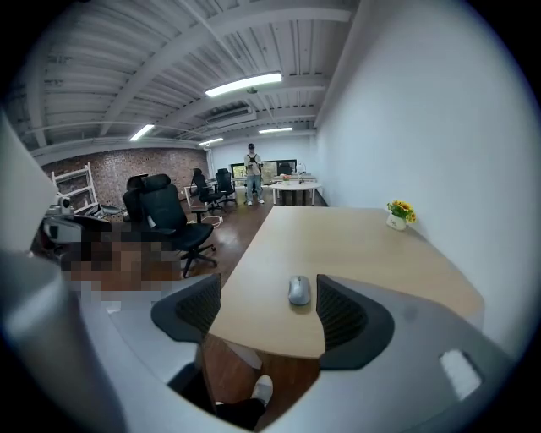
Question: What's the distance from my viewpoint to the spot at (x=374, y=126)? Answer in m. Just the number.
Answer: 0.9

Question: Compute the depth difference, the spot at (x=213, y=155) minus the mouse at (x=298, y=291). Answer in m. Just the number.
Answer: 5.6

Question: With the spot at (x=161, y=175) as zero, what's the depth of the spot at (x=283, y=143)? Answer in m. Just the number.
Answer: 4.3

Question: How far away from the viewer does the person at (x=251, y=173) sit? Answer in m. Just the number.
Answer: 3.6

Question: Could you check if the spot at (x=233, y=232) is closer to the camera than 1.3 m? Answer yes or no.
Answer: no

Question: Which is further off, the spot at (x=270, y=275) or the spot at (x=162, y=178)?
Answer: spot at (x=162, y=178)

Question: In three-dimensional space, how far apart are the spot at (x=283, y=143) and the person at (x=251, y=173)? Answer in m. Just the number.
Answer: 3.2

Question: Find the real distance, not the image one, between the spot at (x=213, y=155) and the mouse at (x=298, y=291). Answer in m. Just the number.
Answer: 7.2

